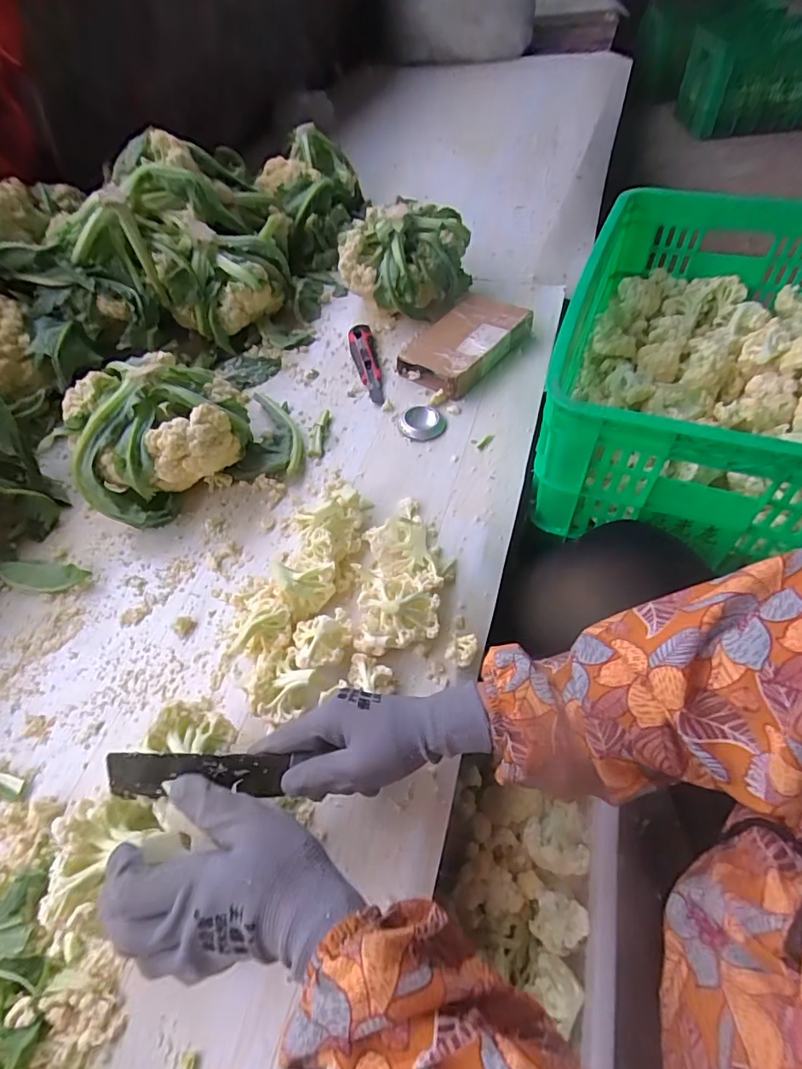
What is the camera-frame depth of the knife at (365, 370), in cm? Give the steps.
Opposite edges: (359, 324), (377, 406)
Real size parallel to the image plane ≈ 12.6 cm
Apparent size = √((377 - 359)² + (406 - 324)²) = 84 px
Focal length ≈ 510 px
Distance from the camera = focal length × real size / apparent size = 510 × 12.6 / 84 = 76.5 cm
